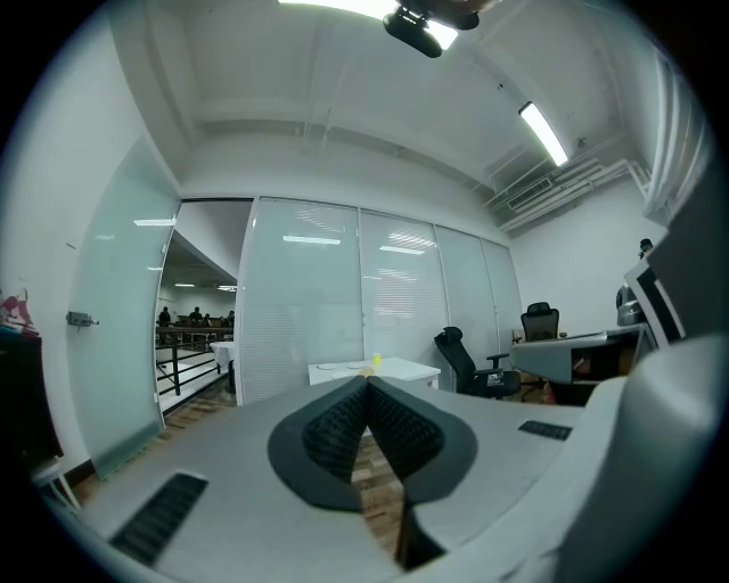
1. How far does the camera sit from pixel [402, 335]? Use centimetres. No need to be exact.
166 centimetres.
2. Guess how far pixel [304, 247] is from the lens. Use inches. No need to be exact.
61 inches.
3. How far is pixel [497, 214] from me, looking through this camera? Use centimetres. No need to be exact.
305 centimetres.
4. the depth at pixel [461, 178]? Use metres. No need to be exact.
2.63 metres.
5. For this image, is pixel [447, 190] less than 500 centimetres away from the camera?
Yes.
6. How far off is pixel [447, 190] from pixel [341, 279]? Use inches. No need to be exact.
97 inches.
